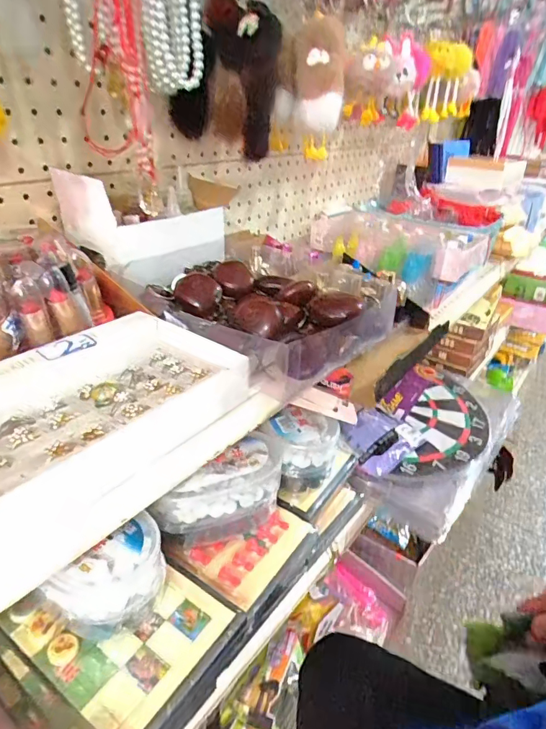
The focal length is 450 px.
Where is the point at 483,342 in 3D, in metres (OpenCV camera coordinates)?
(0.447, -0.047, 0.960)

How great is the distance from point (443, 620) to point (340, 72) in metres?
1.169

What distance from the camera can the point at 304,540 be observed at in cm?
54.4

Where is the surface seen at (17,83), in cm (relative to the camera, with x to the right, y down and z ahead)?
(-24.2, -26.6, 42.8)

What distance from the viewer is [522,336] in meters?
1.617

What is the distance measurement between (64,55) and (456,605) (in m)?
1.336

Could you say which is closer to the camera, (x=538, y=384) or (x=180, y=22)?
(x=180, y=22)

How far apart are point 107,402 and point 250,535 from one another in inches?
11.64

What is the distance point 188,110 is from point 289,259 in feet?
0.811

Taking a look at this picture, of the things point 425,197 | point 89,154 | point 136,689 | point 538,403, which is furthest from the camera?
point 538,403

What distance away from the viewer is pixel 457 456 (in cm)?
71.6

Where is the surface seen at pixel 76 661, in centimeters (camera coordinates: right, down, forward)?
(-16.7, 25.1, 38.3)

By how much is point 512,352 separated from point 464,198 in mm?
807

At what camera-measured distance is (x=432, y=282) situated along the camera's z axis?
28.11 inches

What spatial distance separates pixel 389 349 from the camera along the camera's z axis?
23.61 inches

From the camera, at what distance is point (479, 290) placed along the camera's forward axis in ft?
2.924

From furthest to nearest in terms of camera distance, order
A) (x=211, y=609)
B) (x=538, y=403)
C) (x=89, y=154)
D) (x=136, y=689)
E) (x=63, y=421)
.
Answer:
(x=538, y=403) > (x=89, y=154) > (x=211, y=609) > (x=136, y=689) > (x=63, y=421)

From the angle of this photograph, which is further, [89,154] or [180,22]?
[89,154]

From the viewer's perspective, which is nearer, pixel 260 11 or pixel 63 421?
pixel 63 421

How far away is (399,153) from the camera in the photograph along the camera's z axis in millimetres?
1021

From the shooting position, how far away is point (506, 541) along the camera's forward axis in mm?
1345

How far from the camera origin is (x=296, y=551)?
1.754ft

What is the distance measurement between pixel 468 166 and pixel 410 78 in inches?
14.53
